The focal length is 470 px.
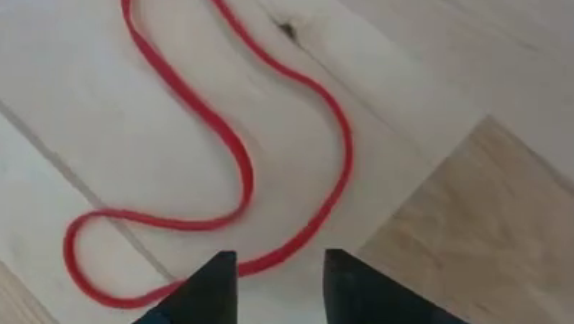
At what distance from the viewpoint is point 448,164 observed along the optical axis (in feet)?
0.358

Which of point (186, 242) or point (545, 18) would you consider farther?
point (186, 242)

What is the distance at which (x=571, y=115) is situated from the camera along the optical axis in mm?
102

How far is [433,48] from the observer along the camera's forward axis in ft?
0.355

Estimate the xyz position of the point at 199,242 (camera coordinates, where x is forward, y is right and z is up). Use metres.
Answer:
(0.128, -0.025, -0.023)

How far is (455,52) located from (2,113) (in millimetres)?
135

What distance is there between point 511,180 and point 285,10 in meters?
0.065

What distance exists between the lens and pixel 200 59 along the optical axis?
12.4cm

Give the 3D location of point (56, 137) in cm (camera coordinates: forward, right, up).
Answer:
(13.9, -7.2, 0.8)

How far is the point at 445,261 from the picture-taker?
0.364ft

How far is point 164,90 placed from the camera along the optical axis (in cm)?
12.7

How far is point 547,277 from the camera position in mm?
106

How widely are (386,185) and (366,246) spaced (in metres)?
0.016

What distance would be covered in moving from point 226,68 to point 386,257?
6.2 cm

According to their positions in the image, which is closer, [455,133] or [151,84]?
[455,133]

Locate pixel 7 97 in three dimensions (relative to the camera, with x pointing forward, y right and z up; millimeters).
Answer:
(143, -90, 21)

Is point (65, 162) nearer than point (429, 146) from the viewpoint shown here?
No

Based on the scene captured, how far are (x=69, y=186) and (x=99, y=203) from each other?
1.2cm

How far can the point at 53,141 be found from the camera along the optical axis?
0.459ft

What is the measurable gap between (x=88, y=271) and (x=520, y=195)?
0.121 m

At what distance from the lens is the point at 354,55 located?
0.113 metres
